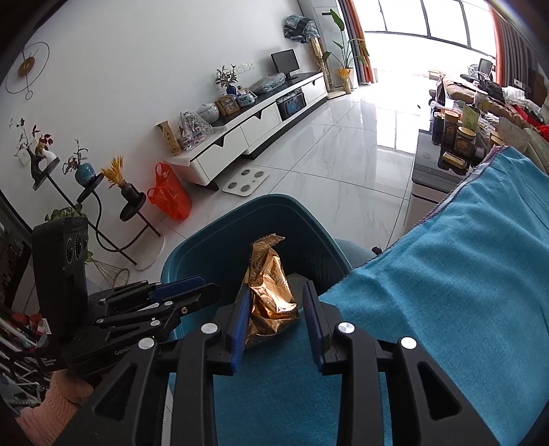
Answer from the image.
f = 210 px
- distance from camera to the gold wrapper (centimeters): 12.4
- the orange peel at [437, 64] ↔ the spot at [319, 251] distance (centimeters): orange peel not found
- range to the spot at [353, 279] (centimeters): 13.0
